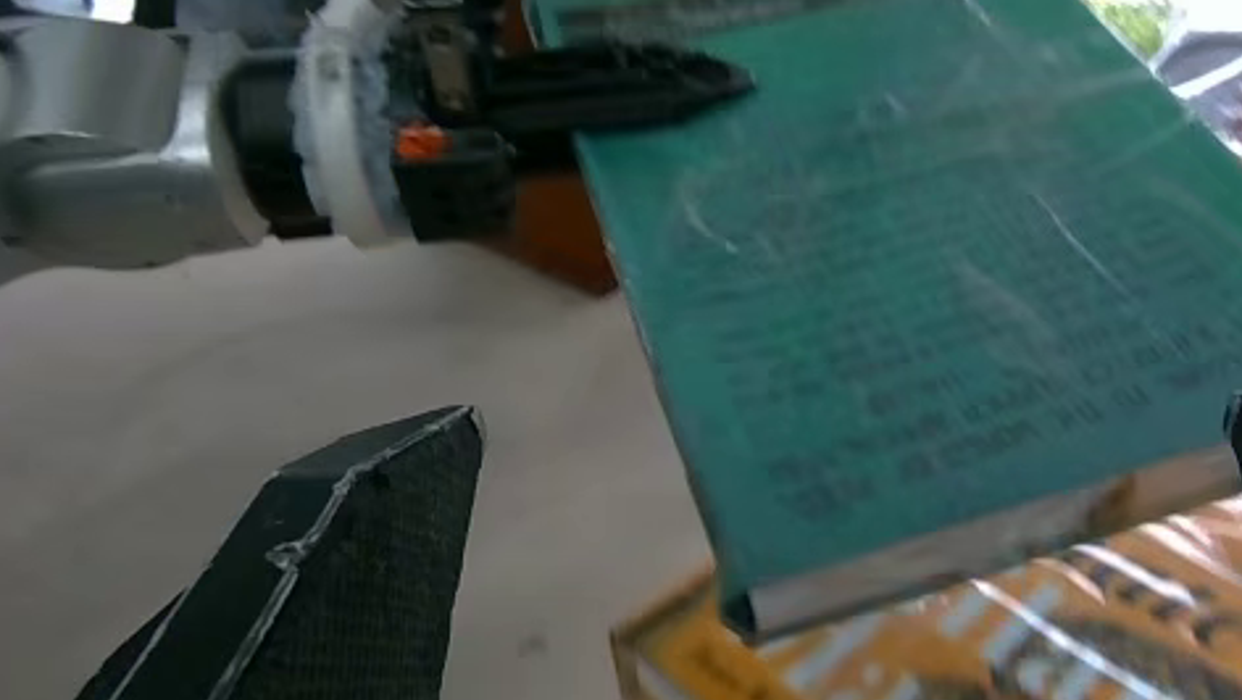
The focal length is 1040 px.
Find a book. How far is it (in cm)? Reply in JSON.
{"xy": [959, 293], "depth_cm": 22.5}
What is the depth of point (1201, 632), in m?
0.284
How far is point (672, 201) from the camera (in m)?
0.261
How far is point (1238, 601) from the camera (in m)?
0.295
